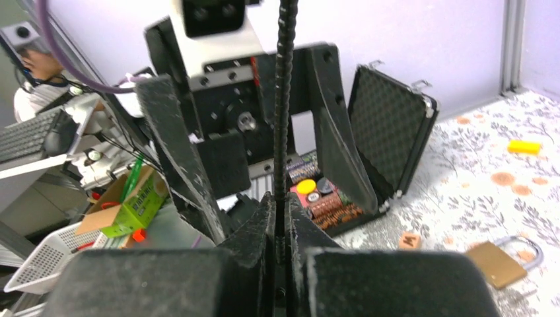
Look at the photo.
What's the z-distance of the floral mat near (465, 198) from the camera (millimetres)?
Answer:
558
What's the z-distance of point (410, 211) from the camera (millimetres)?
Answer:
582
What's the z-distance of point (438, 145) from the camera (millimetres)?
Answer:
699
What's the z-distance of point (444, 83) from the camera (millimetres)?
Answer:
798
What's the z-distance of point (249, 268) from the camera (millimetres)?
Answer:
44
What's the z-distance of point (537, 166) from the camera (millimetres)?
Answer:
555
